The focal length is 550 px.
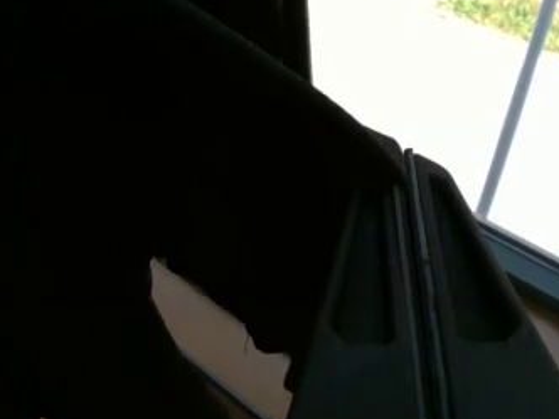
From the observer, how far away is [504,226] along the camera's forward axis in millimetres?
1447

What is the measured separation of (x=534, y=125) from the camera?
3.963 ft

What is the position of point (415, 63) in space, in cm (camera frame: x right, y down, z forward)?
(34.9, -37.6, 135.1)

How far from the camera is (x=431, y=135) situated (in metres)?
1.464

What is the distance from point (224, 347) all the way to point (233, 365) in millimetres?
52

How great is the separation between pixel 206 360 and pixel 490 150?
0.865m

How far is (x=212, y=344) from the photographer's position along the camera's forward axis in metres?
1.295

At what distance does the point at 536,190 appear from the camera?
4.315 feet

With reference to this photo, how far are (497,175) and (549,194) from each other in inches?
5.63

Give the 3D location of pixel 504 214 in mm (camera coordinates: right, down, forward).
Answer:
(626, 15, 1439)

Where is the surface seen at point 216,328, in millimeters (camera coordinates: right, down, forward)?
(-141, 281, 1317)

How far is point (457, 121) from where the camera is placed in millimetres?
1370

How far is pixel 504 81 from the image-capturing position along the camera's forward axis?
119.8 centimetres

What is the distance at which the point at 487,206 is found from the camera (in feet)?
4.750

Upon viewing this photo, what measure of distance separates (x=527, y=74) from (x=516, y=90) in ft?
0.166

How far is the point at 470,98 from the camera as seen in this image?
4.250 ft
